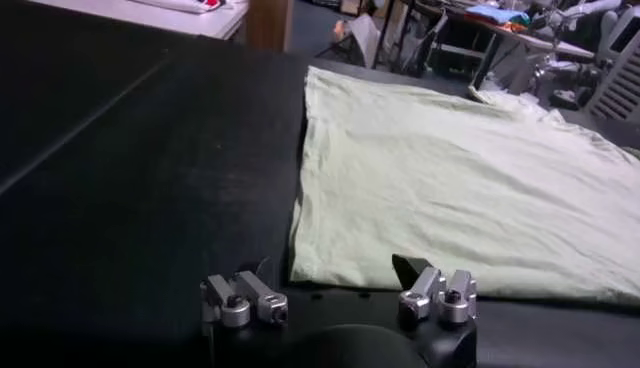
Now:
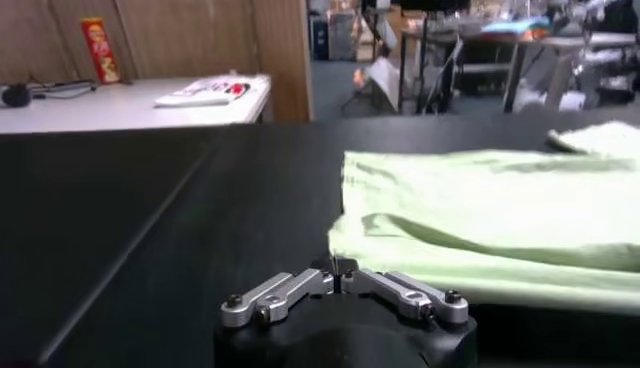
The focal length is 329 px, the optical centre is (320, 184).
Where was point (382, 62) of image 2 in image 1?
[366, 19]
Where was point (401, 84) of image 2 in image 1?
[379, 46]
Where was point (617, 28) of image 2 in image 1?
[582, 43]
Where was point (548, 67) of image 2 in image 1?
[515, 64]
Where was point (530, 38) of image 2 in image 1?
[508, 29]
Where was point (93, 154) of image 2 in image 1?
[33, 27]
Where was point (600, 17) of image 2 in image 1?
[572, 27]
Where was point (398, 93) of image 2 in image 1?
[374, 55]
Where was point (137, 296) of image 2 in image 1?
[81, 175]
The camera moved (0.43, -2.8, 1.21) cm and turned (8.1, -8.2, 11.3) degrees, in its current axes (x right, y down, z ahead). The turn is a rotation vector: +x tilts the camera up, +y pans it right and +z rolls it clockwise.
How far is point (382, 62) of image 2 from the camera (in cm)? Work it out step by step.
Match in image 1: (366, 19)
Lens distortion: small
With the camera's turn undone = (366, 19) rotated by (-8.1, 8.2, -11.3) degrees = (383, 61)
Parallax in x = 383 - 382 = 1 px, too small to triangulate
Depth ≈ 332.7 cm
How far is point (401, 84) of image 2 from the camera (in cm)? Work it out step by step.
Match in image 1: (379, 46)
Lens distortion: small
With the camera's turn undone = (379, 46) rotated by (-8.1, 8.2, -11.3) degrees = (401, 81)
Parallax in y = 81 - 84 = -3 px, too small to triangulate
Depth ≈ 329.1 cm
